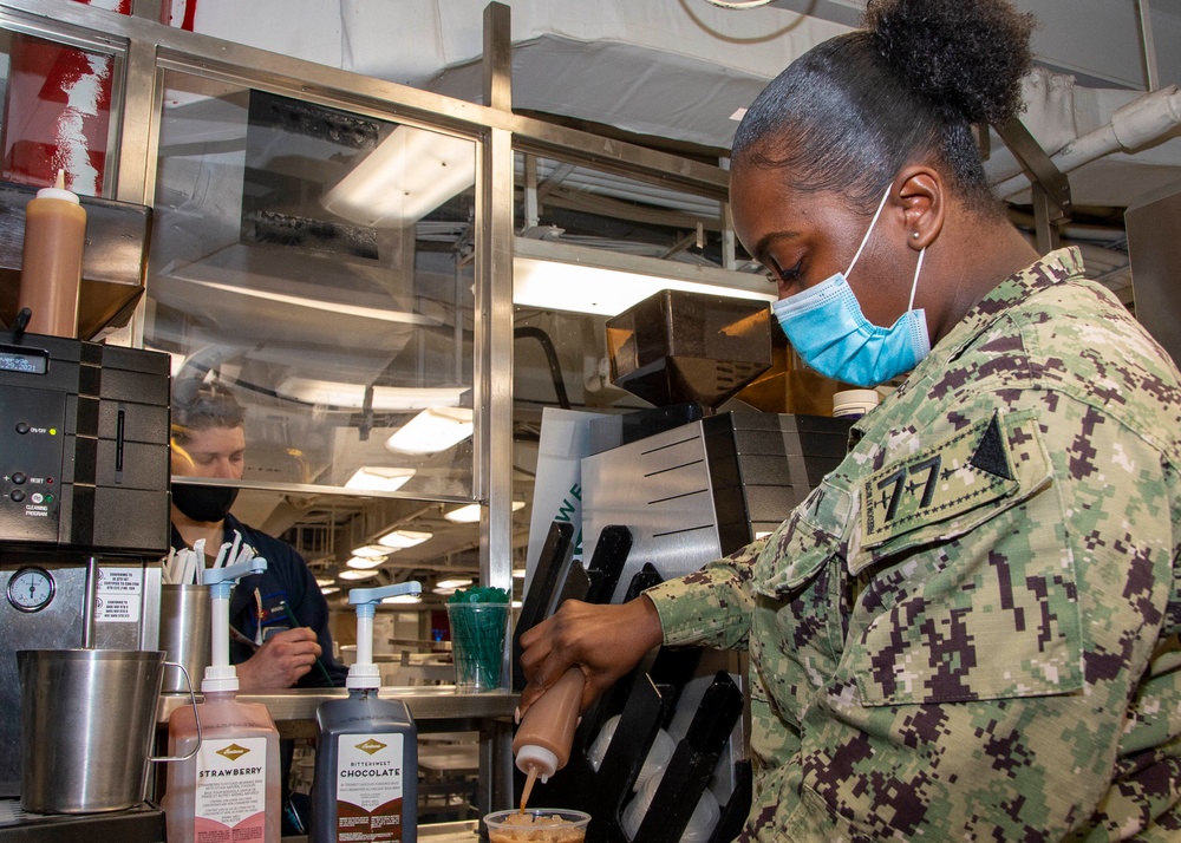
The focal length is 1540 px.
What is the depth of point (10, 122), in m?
1.85
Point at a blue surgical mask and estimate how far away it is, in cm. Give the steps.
Position in the image: (849, 329)
Opposite edges: (771, 306), (927, 353)
Apparent span = √((927 − 771)² + (353 − 306)²) = 163 px
True span ≈ 14.4 cm
Distance from the camera = focal length × true span / apparent span = 1540 × 14.4 / 163 = 136.0 cm
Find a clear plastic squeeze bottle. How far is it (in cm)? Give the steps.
Position in the image: (53, 260)
Opposite edges: (50, 334), (58, 170)
Apparent span = √((58 − 50)² + (334 − 170)²) = 164 px
True span ≈ 16.0 cm
Distance from the camera = focal length × true span / apparent span = 1540 × 16.0 / 164 = 150.2 cm
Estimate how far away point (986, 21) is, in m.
1.34
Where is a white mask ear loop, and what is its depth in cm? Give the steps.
Position in the image: (869, 232)
Opposite edges: (846, 278), (892, 184)
Apparent span = √((892 − 846)² + (278 − 184)²) = 105 px
True span ≈ 8.9 cm
Distance from the camera = focal length × true span / apparent span = 1540 × 8.9 / 105 = 130.5 cm
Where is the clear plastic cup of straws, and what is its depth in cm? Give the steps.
Position in the image: (477, 645)
Opposite edges: (476, 692), (478, 603)
Apparent span = √((478 − 476)² + (692 − 603)²) = 89 px
True span ≈ 10.9 cm
Distance from the camera = focal length × true span / apparent span = 1540 × 10.9 / 89 = 188.6 cm
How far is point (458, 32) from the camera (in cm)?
225.1
